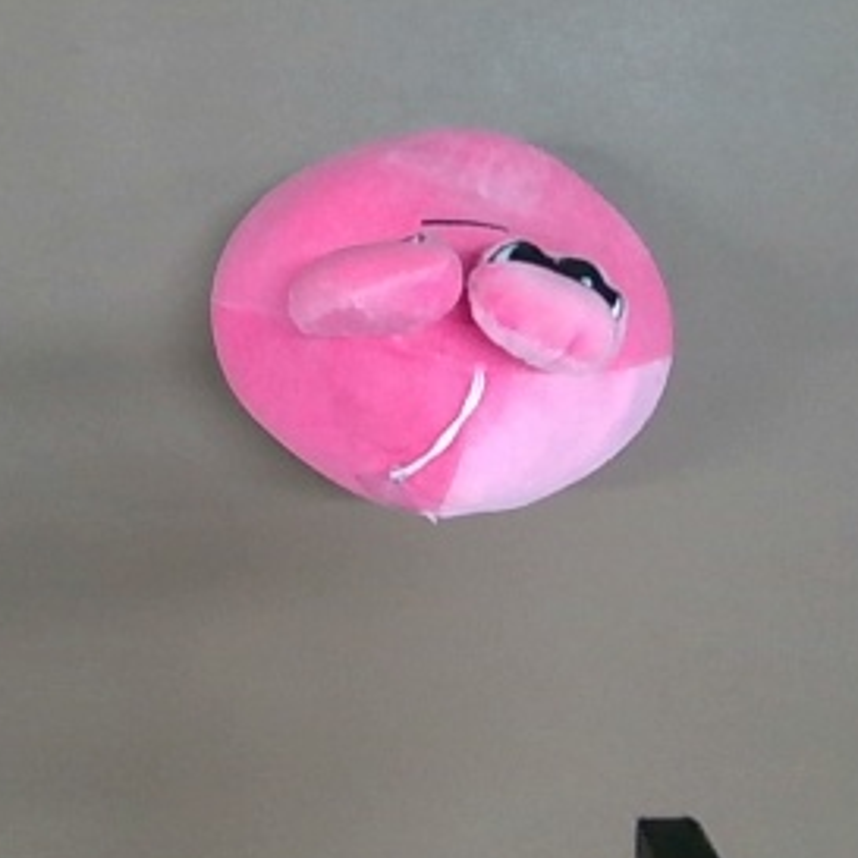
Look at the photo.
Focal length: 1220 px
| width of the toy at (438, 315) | 16.9 centimetres |
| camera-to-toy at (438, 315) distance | 41.2 centimetres |
